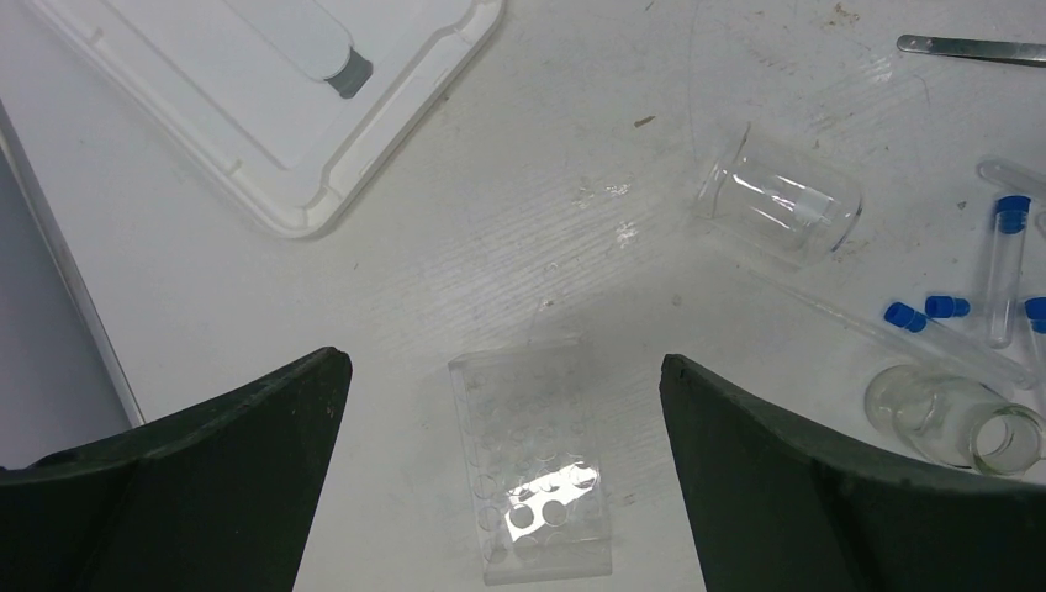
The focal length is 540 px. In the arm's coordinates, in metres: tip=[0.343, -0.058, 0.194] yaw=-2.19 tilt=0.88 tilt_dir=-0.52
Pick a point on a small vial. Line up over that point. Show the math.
Small vial: at (1012, 206)
Where the gripper would land: (551, 327)
Gap right in the picture ~ 0.253 m
Gap up in the picture ~ 0.069 m
Picture right, in the arm's axes = (cos(yaw), sin(yaw)) = (cos(-2.19), sin(-2.19)) = (-0.580, -0.814)
Picture up, in the arm's axes = (-sin(yaw), cos(yaw)) = (0.814, -0.580)
Move = gap right * picture right + gap up * picture up = 0.253 * (-0.580, -0.814) + 0.069 * (0.814, -0.580) = (-0.091, -0.246) m
Target = tip + move = (0.343, -0.058) + (-0.091, -0.246) = (0.252, -0.304) m
Distance to move = sqrt((-0.091)**2 + (-0.246)**2) = 0.262 m
Lined up before moving (within 0.02 m)? 0.262 >= 0.02, so no
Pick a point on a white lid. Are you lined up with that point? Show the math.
White lid: at (223, 64)
Where the gripper would land: (551, 327)
Gap right in the picture ~ -0.218 m
Gap up in the picture ~ 0.172 m
Picture right, in the arm's axes = (cos(yaw), sin(yaw)) = (cos(-2.19), sin(-2.19)) = (-0.580, -0.814)
Picture up, in the arm's axes = (-sin(yaw), cos(yaw)) = (0.814, -0.580)
Move = gap right * picture right + gap up * picture up = -0.218 * (-0.580, -0.814) + 0.172 * (0.814, -0.580) = (0.266, 0.078) m
Target = tip + move = (0.343, -0.058) + (0.266, 0.078) = (0.609, 0.020) m
Distance to move = sqrt(0.266**2 + 0.078**2) = 0.277 m
Lined up (within 0.02 m)? 0.277 >= 0.02, so no
